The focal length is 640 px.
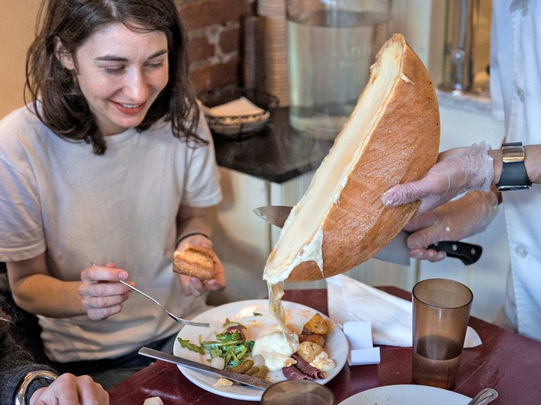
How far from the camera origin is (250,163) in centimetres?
188

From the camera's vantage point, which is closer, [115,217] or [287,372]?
[287,372]

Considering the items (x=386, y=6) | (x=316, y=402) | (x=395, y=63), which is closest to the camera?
(x=316, y=402)

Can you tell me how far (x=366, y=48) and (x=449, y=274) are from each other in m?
0.82

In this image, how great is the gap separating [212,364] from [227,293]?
104 cm

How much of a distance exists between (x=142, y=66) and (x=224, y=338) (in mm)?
623

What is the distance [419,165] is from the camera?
1035 millimetres

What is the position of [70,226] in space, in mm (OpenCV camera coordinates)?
(-469, 56, 1506)

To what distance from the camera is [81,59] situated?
1.37 meters

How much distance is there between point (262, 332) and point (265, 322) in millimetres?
84

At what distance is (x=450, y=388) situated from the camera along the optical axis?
105 centimetres

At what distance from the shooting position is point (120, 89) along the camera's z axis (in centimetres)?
139

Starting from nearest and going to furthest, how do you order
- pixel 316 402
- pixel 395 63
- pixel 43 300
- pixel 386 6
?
pixel 316 402 < pixel 395 63 < pixel 43 300 < pixel 386 6

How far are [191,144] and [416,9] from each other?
39.8 inches

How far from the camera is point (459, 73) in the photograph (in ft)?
7.11

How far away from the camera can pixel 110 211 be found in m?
1.56

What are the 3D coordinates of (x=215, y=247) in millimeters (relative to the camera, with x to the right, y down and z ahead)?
(-183, 151, 2141)

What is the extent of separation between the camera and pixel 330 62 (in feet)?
6.75

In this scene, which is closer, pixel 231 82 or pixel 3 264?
pixel 3 264

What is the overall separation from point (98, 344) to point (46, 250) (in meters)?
0.26

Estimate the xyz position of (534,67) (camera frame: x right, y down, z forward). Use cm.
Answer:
(54, -27, 129)

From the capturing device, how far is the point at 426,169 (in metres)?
1.06

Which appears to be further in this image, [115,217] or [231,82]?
[231,82]
